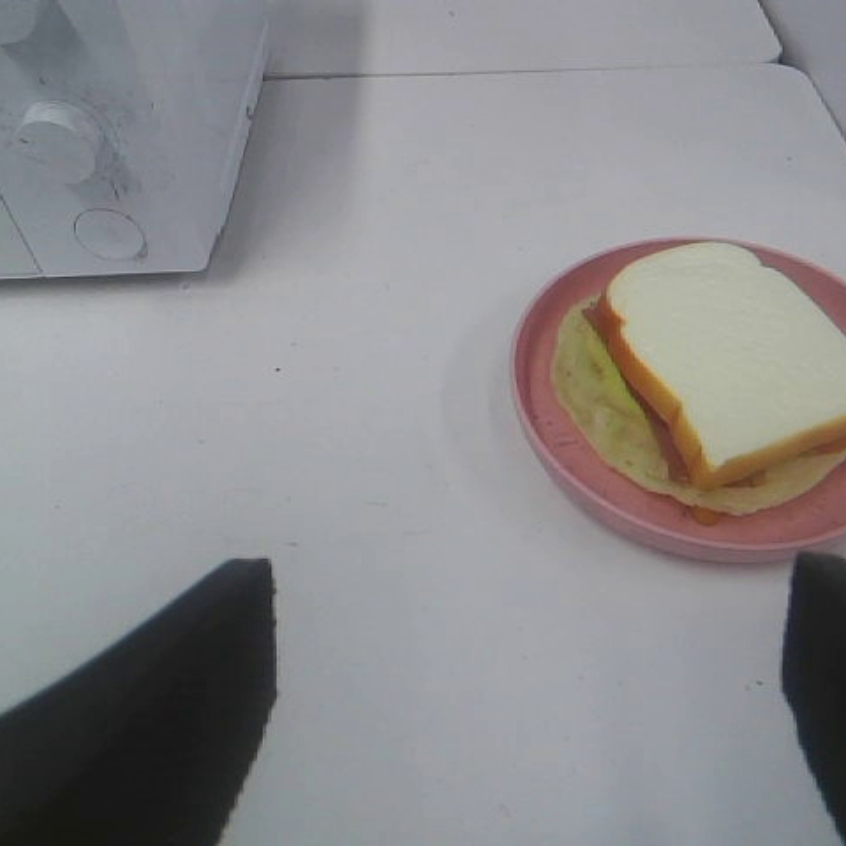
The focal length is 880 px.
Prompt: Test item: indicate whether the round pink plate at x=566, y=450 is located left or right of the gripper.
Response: right

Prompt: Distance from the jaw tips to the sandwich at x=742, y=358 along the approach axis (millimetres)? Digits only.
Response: 290

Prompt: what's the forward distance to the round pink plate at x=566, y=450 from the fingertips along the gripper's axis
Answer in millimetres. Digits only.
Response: 303

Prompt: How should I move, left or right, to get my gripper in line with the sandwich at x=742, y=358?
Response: right

